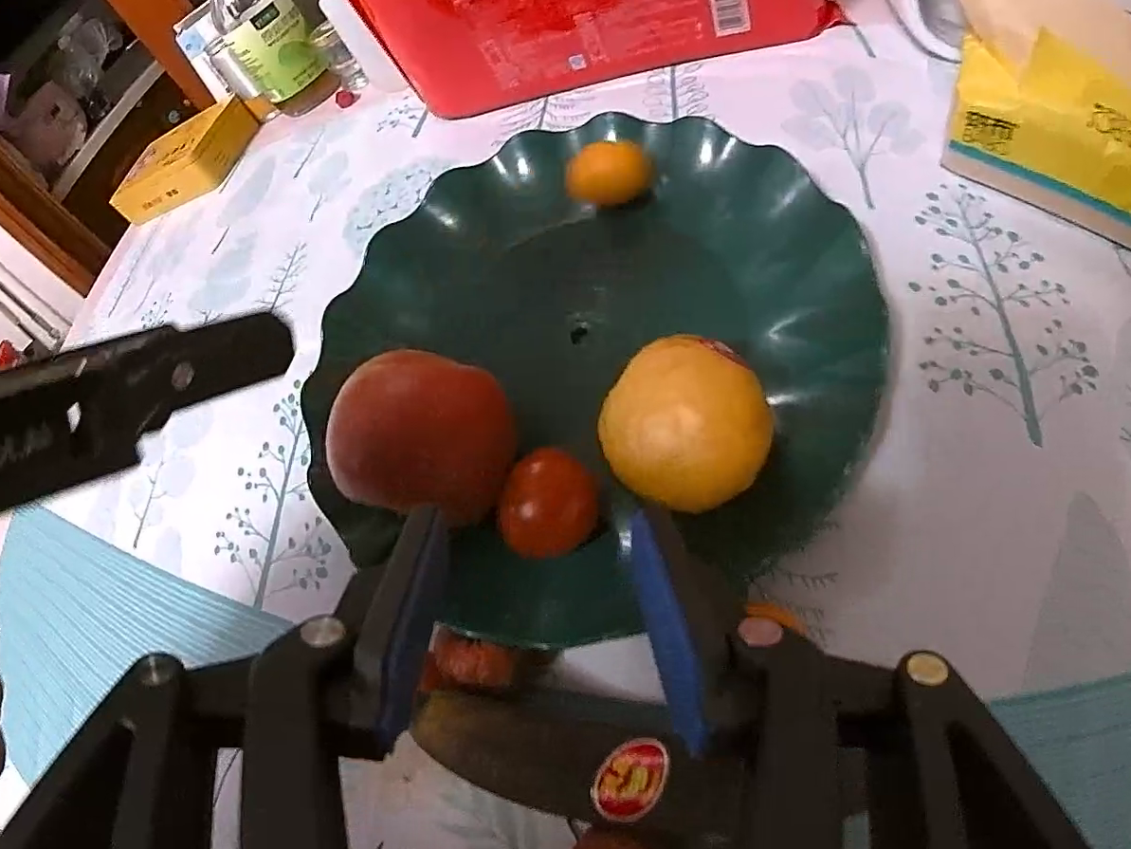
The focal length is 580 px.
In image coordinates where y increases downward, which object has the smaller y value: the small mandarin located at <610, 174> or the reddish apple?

The small mandarin.

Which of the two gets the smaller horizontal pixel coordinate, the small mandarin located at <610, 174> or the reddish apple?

The reddish apple.

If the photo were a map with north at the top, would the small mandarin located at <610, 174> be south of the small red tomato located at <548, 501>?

No.

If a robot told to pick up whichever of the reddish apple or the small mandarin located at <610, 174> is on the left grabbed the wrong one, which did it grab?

The small mandarin.

